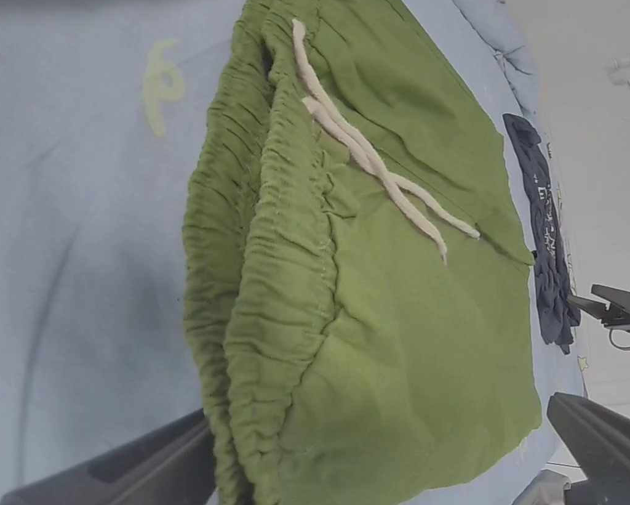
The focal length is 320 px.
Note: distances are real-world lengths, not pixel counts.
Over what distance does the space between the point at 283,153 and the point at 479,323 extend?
0.217m

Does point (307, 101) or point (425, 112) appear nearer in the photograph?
point (307, 101)

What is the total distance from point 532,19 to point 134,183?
2031 millimetres

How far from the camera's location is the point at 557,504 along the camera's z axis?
0.325m

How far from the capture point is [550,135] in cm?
103.7

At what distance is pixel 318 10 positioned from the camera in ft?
0.554

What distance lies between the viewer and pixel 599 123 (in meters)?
0.868

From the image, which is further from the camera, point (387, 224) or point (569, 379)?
point (569, 379)

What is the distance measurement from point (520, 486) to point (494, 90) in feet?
2.476

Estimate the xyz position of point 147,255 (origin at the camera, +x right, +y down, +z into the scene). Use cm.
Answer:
(-6.6, 0.1, 12.2)

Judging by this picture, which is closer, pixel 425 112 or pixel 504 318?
pixel 425 112

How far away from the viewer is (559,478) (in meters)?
0.372

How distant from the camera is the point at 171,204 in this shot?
13.2cm

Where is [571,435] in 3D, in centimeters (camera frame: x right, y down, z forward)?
(6.8, 5.3, 6.2)

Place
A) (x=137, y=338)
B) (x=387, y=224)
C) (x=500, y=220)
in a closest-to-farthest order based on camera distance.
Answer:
(x=137, y=338) → (x=387, y=224) → (x=500, y=220)

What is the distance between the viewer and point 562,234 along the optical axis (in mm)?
899

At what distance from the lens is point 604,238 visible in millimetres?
775

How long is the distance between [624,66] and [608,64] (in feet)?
0.253

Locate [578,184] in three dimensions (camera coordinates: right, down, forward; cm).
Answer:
(95.6, -26.1, 89.8)

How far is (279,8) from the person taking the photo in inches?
5.96

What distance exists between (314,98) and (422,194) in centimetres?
10.9

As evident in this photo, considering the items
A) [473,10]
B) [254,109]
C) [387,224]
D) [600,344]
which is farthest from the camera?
[600,344]

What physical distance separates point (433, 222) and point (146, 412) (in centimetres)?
21.4
